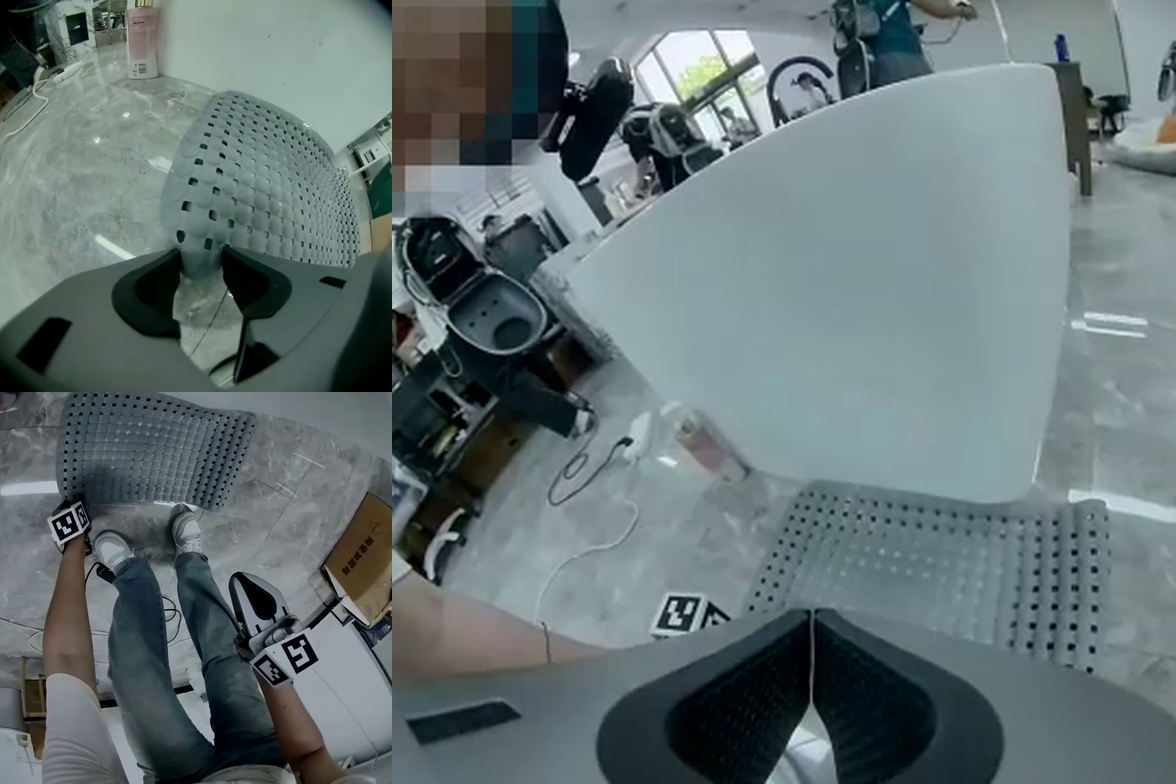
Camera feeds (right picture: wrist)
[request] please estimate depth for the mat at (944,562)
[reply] Close to 41.2 centimetres.
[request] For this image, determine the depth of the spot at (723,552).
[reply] The depth is 62.4 centimetres.
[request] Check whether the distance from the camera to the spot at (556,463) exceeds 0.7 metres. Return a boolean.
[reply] true
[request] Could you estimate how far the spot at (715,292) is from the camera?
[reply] It's roughly 41.3 centimetres from the lens.
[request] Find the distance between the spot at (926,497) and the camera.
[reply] Close to 49.9 centimetres.
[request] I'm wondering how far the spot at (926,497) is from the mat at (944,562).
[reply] They're about 11.7 centimetres apart.
